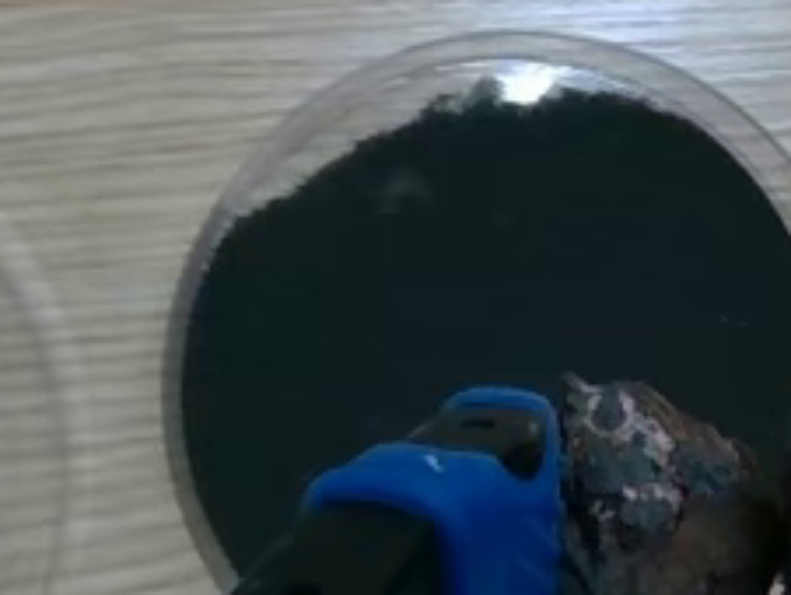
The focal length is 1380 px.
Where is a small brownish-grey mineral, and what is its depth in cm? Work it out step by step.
Pixel: (673, 526)
Endpoints: (564, 530), (781, 524)
Size in the image = √((781 - 564)² + (530 - 524)²) = 217 px
Physical size ≈ 2.2 cm
Distance = focal length · physical size / size in the image = 1380 · 2.2 / 217 = 14.0 cm
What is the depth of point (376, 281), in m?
0.177
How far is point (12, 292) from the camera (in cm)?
17.0
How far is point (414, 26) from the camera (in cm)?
17.7
